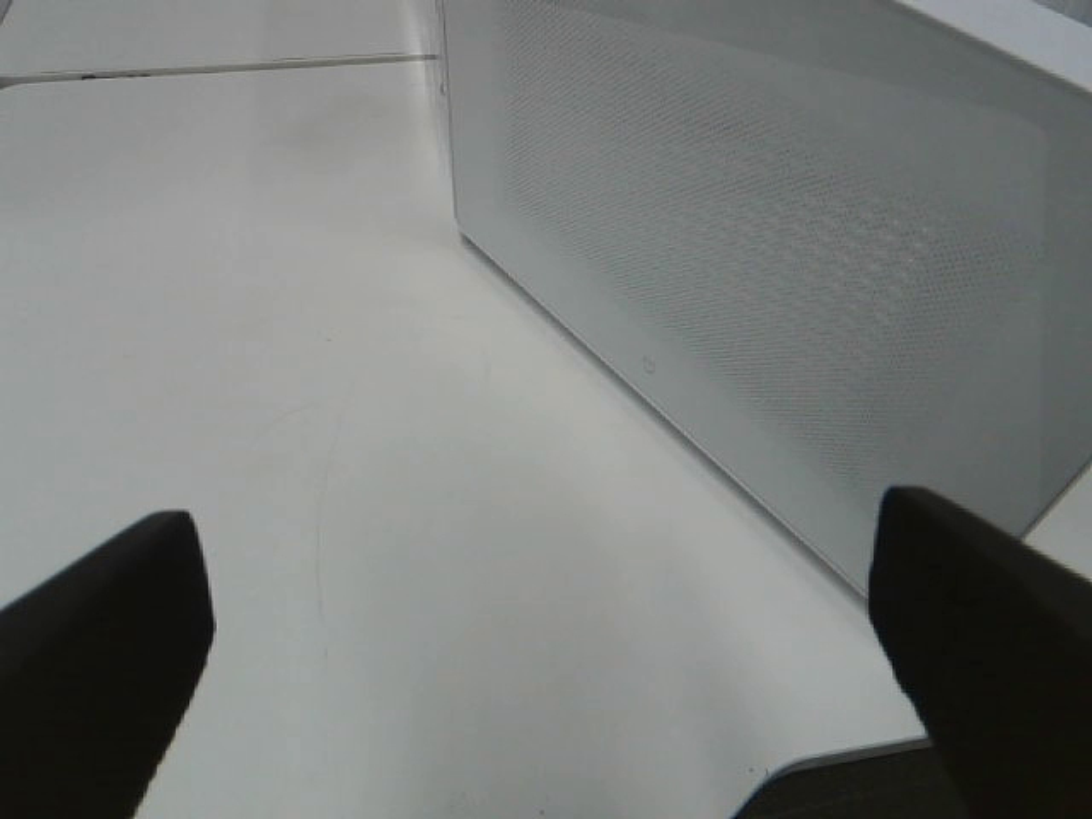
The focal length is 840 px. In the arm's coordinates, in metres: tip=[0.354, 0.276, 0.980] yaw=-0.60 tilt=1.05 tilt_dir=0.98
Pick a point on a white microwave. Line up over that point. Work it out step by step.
White microwave: pixel (806, 214)
Going straight down, the gripper lands: below the picture
Offset right in the picture ~ 0.090 m
Offset up in the picture ~ 0.172 m
Picture right, in the arm's axes = (cos(yaw), sin(yaw)) = (cos(-0.60), sin(-0.60)) = (0.825, -0.565)
Picture up, in the arm's axes = (-sin(yaw), cos(yaw)) = (0.565, 0.825)
Move = offset right * picture right + offset up * picture up = 0.090 * (0.825, -0.565) + 0.172 * (0.565, 0.825) = (0.171, 0.091) m
Target = tip + move = (0.354, 0.276) + (0.171, 0.091) = (0.525, 0.367) m
Distance to move = sqrt(0.171**2 + 0.091**2) = 0.194 m
Lined up already (within 0.02 m)? 0.194 >= 0.02, so no
